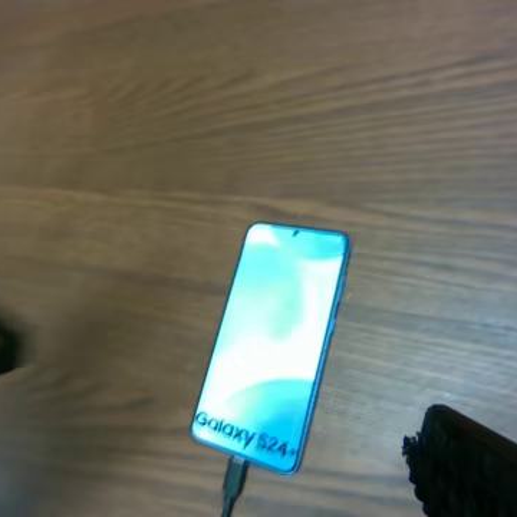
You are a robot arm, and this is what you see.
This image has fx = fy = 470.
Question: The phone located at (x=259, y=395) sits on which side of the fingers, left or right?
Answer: Hmm, right.

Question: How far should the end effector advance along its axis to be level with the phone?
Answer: 16.3 centimetres in the pointing direction.

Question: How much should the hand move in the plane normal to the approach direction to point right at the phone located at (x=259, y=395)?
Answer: Go 4.0 centimetres right and 13.4 centimetres down.

